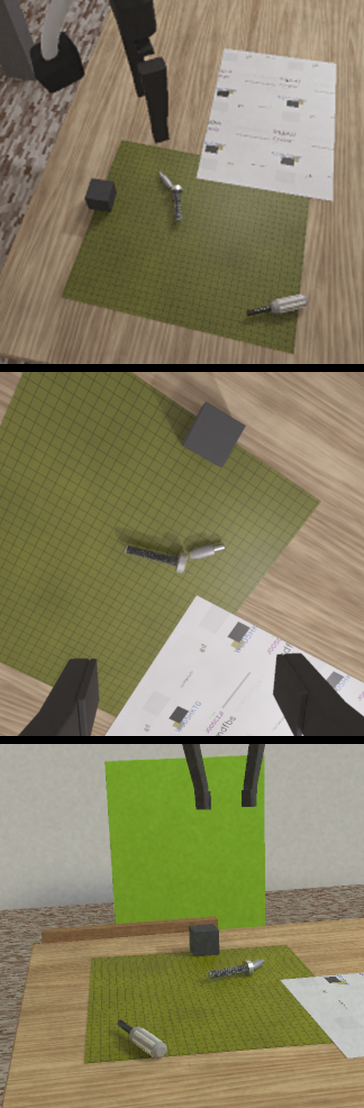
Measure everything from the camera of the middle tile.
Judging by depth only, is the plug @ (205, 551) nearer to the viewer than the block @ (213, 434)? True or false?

False

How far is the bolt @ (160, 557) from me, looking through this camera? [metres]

0.301 metres

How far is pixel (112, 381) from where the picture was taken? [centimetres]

26.4 centimetres

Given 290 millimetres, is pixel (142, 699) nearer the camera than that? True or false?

False

